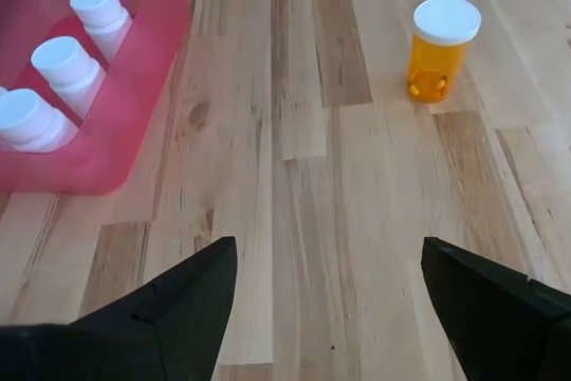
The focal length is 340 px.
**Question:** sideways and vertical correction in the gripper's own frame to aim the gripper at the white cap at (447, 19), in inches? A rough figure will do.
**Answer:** Right by 4 in / up by 3 in.

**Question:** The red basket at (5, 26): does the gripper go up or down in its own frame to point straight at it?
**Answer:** Up.

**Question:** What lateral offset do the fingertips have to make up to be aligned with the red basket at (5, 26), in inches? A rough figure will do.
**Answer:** Left by 13 in.

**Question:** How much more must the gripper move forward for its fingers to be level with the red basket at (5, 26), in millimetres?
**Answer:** 300 mm.

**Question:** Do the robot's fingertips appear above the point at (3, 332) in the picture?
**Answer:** Yes.

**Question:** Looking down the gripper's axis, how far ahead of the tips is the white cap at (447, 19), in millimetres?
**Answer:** 170 mm.

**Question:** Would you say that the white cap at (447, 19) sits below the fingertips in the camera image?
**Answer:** No.

